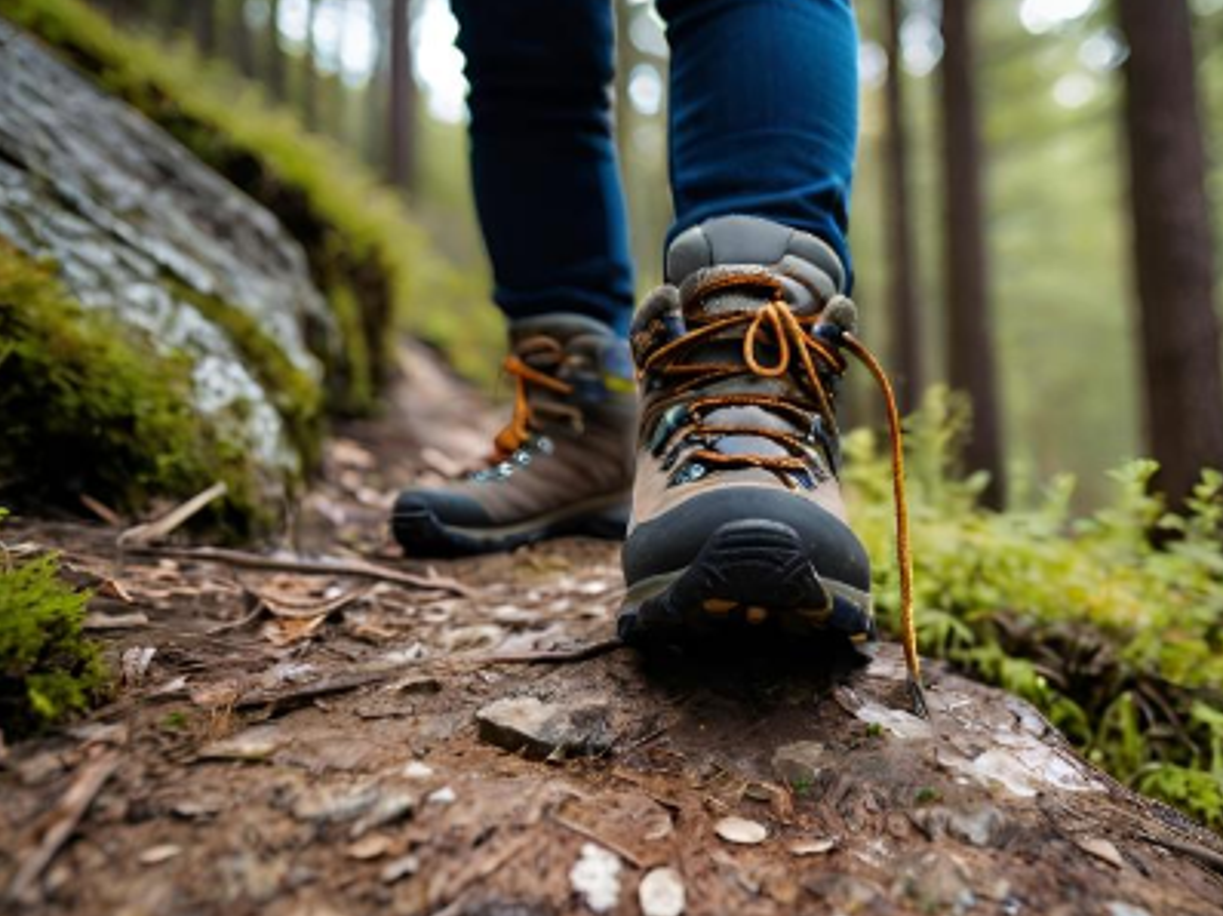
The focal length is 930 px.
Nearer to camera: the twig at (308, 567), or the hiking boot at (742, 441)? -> hiking boot
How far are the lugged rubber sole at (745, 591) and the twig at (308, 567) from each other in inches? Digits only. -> 13.0
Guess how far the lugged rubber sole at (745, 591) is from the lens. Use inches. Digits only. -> 14.5
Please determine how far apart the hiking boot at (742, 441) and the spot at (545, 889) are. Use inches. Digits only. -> 9.0
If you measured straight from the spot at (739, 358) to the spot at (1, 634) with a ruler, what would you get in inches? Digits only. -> 12.9
